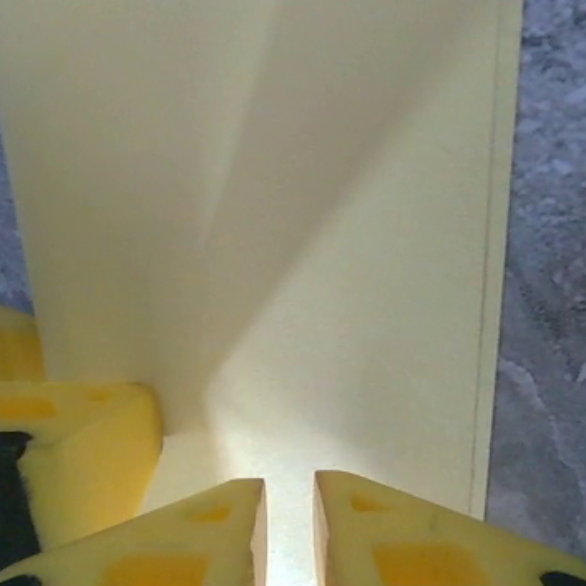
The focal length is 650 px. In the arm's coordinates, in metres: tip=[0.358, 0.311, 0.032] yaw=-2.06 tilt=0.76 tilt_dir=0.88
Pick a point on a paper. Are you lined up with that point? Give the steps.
Paper: pixel (251, 110)
Where the gripper would land, going straight down: (350, 462)
Error right in the picture ≈ -0.017 m
Error up in the picture ≈ 0.054 m
Picture right, in the arm's axes = (cos(yaw), sin(yaw)) = (cos(-2.06), sin(-2.06)) = (-0.470, -0.883)
Picture up, in the arm's axes = (-sin(yaw), cos(yaw)) = (0.883, -0.470)
Move = error right × picture right + error up × picture up = -0.017 × (-0.470, -0.883) + 0.054 × (0.883, -0.470) = (0.056, -0.010) m
Goal = tip + move = (0.358, 0.311) + (0.056, -0.010) = (0.414, 0.301) m
Length of the move = √(0.056² + (-0.010)²) = 0.057 m
Lined up (within 0.02 m)? 0.057 ≥ 0.02, so no
